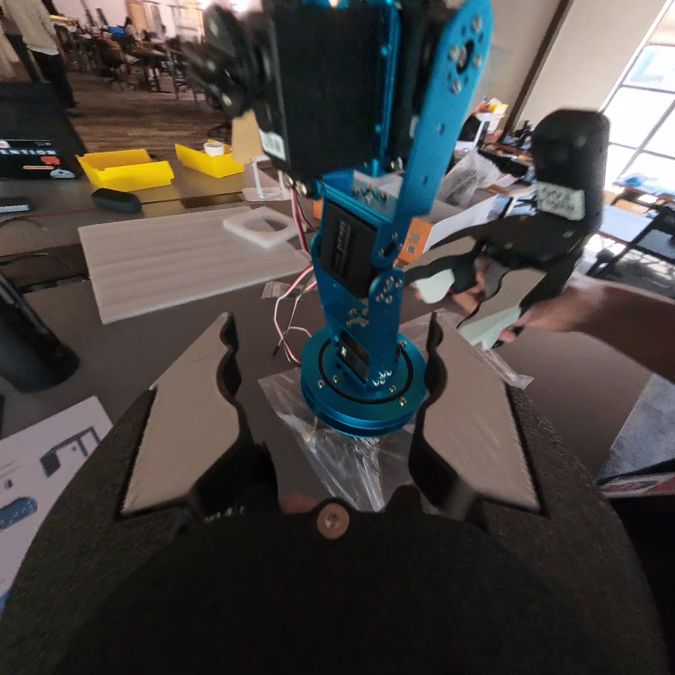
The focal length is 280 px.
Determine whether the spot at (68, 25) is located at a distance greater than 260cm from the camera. Yes
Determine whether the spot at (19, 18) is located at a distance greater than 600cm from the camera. No
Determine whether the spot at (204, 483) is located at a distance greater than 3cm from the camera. Yes
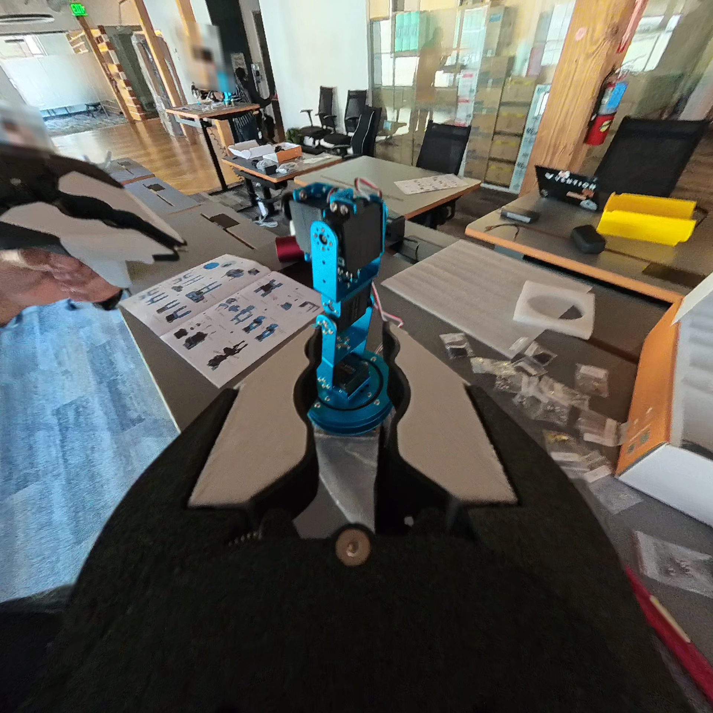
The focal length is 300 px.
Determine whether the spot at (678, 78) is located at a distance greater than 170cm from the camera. Yes
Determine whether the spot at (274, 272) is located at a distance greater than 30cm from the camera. Yes
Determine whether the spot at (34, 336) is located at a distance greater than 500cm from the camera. No
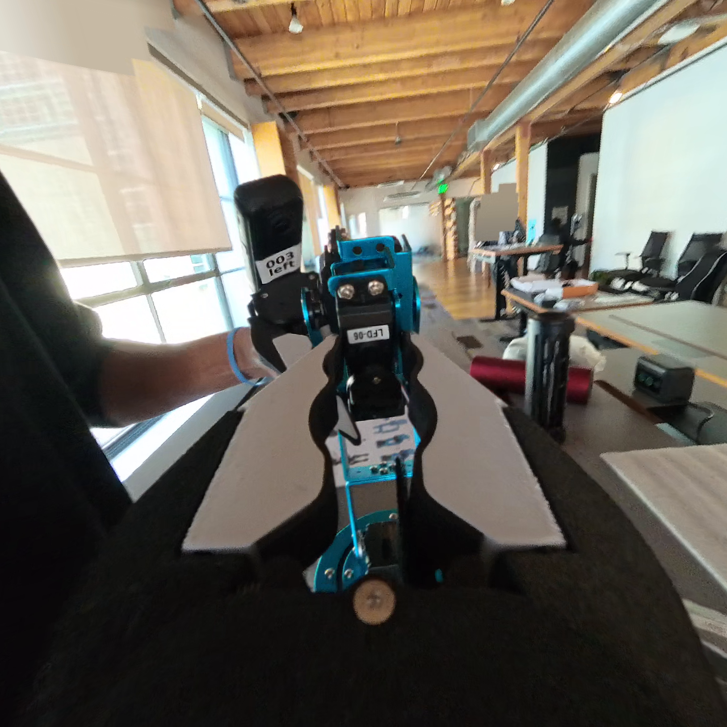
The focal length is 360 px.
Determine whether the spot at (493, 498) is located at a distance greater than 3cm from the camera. Yes
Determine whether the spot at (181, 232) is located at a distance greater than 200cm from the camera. Yes
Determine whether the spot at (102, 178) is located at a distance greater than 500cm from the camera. No
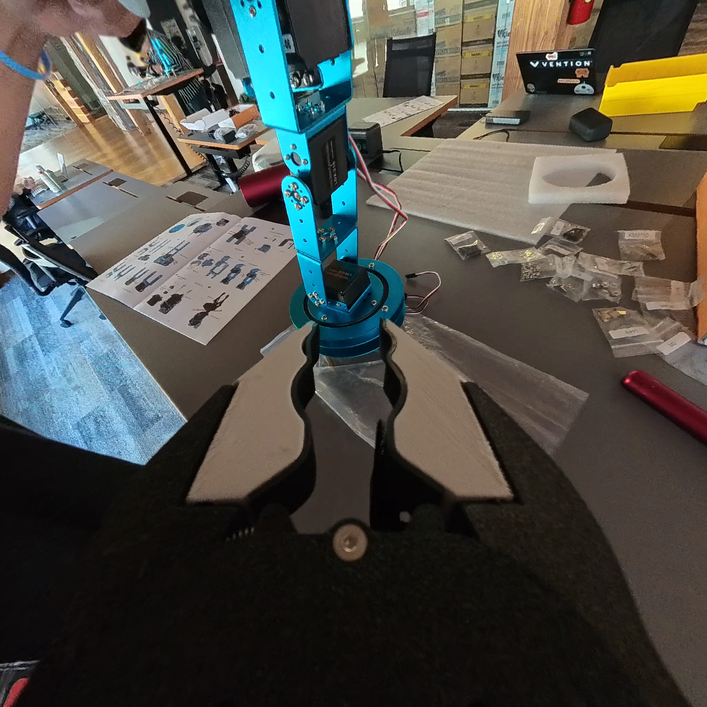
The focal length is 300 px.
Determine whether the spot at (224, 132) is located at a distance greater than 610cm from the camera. No
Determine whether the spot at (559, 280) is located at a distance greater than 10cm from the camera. Yes
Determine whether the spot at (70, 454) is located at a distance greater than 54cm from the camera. No
